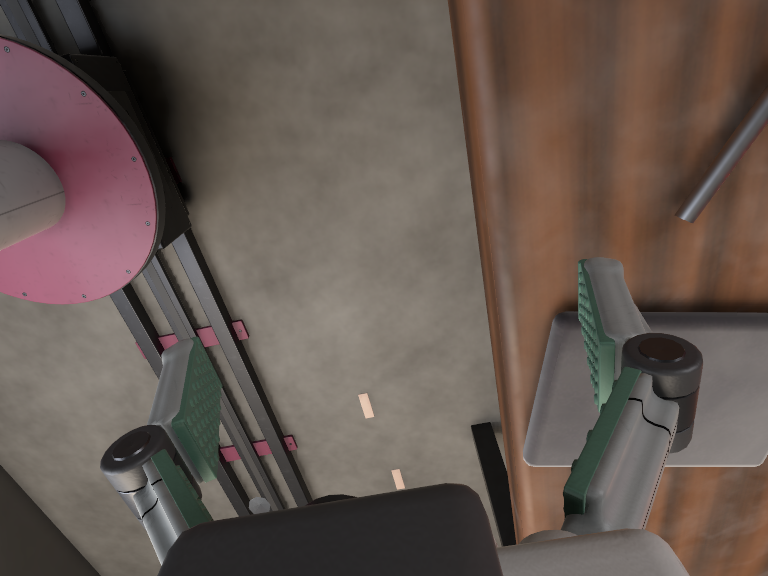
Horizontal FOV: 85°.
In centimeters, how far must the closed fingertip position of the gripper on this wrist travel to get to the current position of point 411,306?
100.3

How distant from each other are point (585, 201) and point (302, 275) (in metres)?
0.934

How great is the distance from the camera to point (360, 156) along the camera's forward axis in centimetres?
97.5

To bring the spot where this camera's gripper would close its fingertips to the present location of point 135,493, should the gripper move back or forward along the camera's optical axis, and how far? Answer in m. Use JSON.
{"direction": "back", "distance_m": 0.054}

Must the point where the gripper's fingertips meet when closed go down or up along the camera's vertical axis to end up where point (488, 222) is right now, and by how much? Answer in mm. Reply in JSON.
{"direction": "up", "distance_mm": 52}

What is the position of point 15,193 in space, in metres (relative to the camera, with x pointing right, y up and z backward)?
(-0.564, 0.145, -0.643)

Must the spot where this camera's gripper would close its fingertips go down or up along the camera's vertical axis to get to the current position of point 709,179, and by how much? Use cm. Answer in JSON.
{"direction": "up", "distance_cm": 7.0}

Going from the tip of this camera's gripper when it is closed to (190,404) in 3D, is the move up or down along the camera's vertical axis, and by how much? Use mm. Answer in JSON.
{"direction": "down", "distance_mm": 20}

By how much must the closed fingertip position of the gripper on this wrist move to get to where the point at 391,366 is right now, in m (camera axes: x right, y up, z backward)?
(0.021, -0.219, -1.090)

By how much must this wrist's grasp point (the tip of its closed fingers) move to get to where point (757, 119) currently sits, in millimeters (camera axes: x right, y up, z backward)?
(177, 95, -43)

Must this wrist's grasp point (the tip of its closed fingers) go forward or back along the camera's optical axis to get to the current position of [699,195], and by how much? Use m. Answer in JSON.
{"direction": "forward", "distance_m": 0.060}

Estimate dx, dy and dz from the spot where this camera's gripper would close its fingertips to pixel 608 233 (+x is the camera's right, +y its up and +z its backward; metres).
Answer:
(0.128, 0.046, -0.085)

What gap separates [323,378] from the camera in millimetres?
1263

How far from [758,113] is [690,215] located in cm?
5.3

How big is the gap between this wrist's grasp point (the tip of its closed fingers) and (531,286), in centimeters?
13.4

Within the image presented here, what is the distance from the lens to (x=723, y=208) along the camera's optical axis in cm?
23.7

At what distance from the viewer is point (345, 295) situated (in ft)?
3.734

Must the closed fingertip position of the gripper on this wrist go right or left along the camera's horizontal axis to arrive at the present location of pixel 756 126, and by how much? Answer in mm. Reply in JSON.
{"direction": "right", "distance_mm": 178}

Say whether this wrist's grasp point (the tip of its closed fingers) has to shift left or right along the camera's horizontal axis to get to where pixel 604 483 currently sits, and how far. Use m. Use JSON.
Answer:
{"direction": "right", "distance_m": 0.037}
